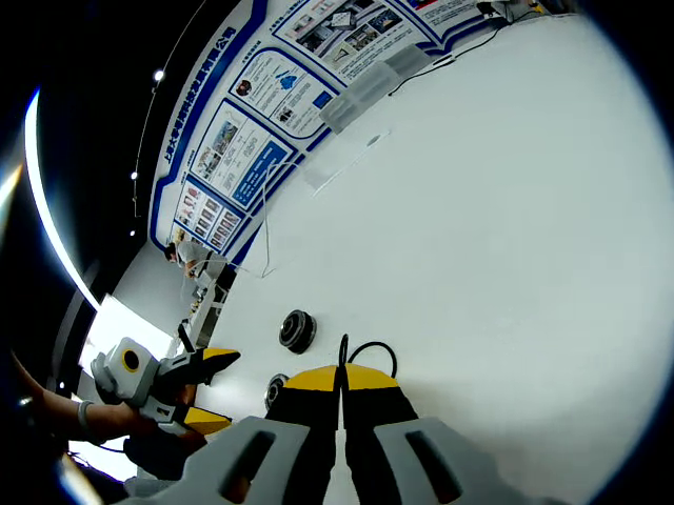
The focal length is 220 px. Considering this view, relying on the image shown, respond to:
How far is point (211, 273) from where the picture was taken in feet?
6.863

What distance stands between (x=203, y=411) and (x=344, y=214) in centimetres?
30.7

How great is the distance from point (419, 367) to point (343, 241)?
0.190 m

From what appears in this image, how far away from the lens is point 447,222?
0.160 meters

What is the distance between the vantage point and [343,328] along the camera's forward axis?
0.185 metres

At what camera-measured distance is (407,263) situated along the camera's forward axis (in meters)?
0.171

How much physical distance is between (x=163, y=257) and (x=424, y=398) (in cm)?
493.1

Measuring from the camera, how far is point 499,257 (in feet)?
0.360

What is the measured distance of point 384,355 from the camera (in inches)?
5.42

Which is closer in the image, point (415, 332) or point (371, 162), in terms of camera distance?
point (415, 332)

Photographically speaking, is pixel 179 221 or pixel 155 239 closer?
pixel 179 221

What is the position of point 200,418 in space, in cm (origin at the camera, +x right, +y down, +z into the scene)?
(-12.9, 14.5, 13.5)

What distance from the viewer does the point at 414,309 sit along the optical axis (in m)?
0.141

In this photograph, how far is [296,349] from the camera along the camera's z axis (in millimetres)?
207

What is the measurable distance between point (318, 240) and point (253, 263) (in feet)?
1.280

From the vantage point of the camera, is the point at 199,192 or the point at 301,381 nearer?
the point at 301,381

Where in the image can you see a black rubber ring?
(371, 352)

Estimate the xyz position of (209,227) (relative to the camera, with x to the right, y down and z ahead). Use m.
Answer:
(-2.012, -0.498, 2.949)
